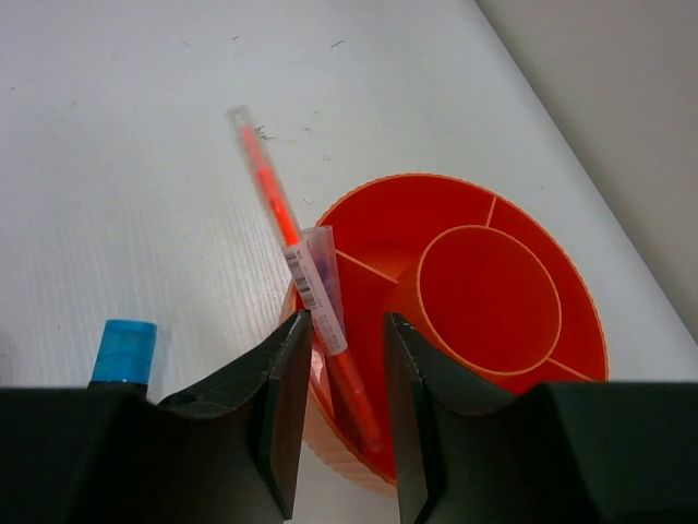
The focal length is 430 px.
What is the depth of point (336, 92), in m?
0.36
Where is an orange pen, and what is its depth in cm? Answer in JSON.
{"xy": [297, 253], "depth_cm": 16.0}
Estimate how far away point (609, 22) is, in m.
0.36
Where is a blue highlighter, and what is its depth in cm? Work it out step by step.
Location: (127, 346)
Edges: (98, 351), (150, 360)
Size in the image = √((150 - 98)² + (360 - 351)²) = 53 px
Physical size ≈ 2.6 cm
Distance = focal length × physical size / size in the image = 430 × 2.6 / 53 = 21.1 cm
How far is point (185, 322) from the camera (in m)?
0.25
